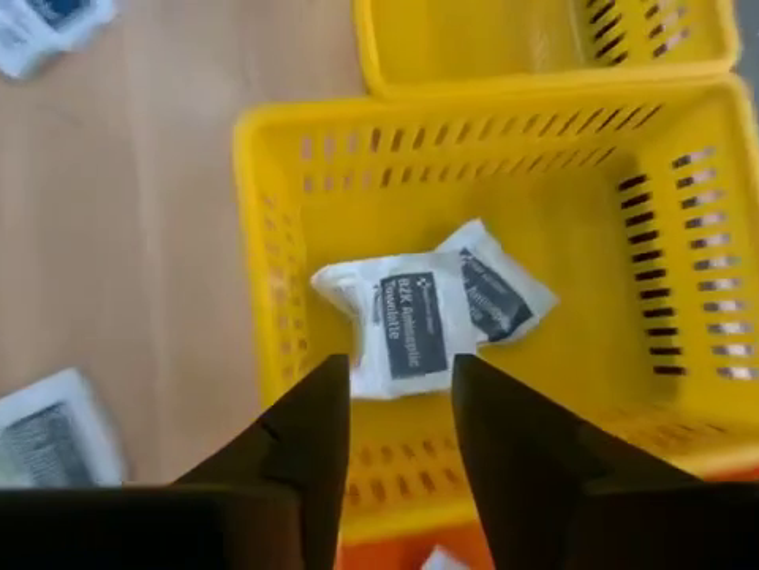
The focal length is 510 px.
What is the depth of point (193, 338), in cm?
18.3
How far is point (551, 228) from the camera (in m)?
0.20
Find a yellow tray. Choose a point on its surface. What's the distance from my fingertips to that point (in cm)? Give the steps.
Where the fingertips would meet: at (410, 373), depth: about 10.9 cm
Yellow tray: at (441, 46), depth: about 20.2 cm
Ahead = object depth - fingertip depth = 20.2 - 10.9 = 9.3 cm
Right of the fingertips: about 2.1 cm
Down from the fingertips: about -11.3 cm
Total distance = sqrt(ahead^2 + right^2 + down^2) = sqrt(9.3^2 + 2.1^2 + (-11.3)^2) = 14.8 cm
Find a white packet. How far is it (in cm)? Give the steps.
Position in the image: (513, 300)
Edge pixels: (443, 242), (528, 330)
Apparent size = sqrt((528 - 443)^2 + (330 - 242)^2) = 122 px
Actual size: about 4.4 cm
Distance from the camera = focal length * actual size / apparent size = 510 * 4.4 / 122 = 18.4 cm
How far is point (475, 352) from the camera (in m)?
0.17
